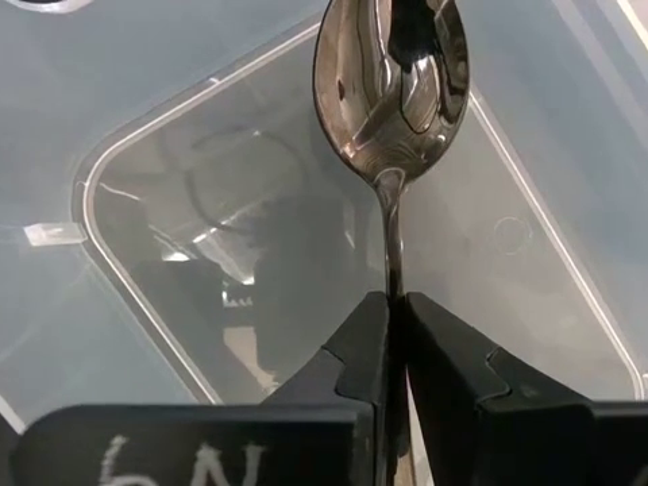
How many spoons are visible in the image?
One spoon.
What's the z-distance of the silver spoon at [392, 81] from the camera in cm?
About 9.7 centimeters.
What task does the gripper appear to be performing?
The gripper appears to be holding a spoon over a translucent plastic container, either picking it up or putting it down.
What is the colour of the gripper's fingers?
The gripper's fingers are black.
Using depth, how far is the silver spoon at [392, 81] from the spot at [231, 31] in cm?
About 6.2 centimeters.
